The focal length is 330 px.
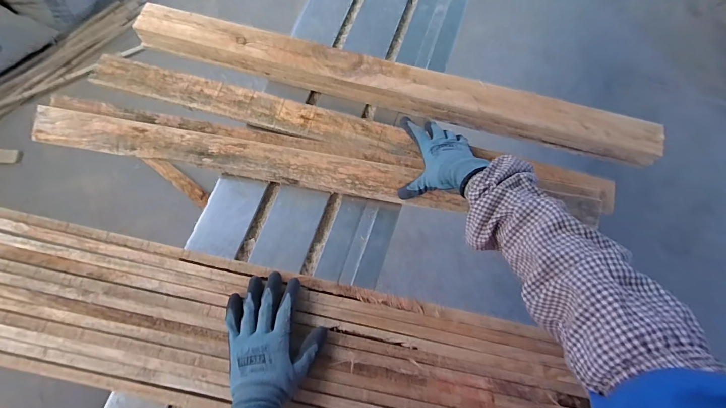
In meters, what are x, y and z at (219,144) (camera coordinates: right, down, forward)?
(-0.240, -0.099, 0.549)

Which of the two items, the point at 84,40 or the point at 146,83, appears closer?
the point at 146,83

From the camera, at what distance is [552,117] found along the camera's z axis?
556 mm

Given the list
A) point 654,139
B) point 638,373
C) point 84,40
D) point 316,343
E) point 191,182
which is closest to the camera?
point 638,373

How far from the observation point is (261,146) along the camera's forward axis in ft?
1.78

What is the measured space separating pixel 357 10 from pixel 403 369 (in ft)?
2.18

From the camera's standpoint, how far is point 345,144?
0.57m

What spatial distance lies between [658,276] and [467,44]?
4.609 ft

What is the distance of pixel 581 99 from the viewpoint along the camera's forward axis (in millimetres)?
1557

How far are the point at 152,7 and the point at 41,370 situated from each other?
2.004 feet

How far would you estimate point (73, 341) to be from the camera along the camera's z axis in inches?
17.14

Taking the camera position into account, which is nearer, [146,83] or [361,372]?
[361,372]

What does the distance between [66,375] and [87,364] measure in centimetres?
2.5

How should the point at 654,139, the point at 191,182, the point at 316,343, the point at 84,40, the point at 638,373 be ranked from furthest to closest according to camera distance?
the point at 84,40, the point at 191,182, the point at 654,139, the point at 316,343, the point at 638,373

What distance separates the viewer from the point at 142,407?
465 mm

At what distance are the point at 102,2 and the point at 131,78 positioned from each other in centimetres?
144.5

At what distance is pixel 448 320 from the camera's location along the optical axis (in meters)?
0.45

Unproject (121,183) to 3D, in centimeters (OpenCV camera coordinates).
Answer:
(-100.2, -8.5, 136.6)

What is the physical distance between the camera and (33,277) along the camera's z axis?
1.497 ft

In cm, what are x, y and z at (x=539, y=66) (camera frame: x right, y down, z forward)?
(84.4, -65.8, 157.5)

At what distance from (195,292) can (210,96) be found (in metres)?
0.35

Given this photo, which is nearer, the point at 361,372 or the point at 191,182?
the point at 361,372

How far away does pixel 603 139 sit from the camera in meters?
0.55
